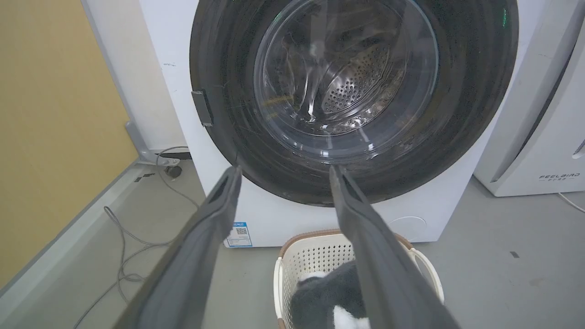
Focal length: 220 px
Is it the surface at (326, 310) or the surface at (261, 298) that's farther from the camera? the surface at (261, 298)
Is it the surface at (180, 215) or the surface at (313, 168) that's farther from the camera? the surface at (180, 215)
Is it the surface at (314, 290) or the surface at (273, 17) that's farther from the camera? the surface at (314, 290)
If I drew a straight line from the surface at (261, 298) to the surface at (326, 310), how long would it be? 19.9 centimeters
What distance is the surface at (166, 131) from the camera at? 101.7 centimeters
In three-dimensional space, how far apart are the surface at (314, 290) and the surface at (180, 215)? 57.6 centimeters
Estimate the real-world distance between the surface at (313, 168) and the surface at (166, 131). 85.2 centimeters
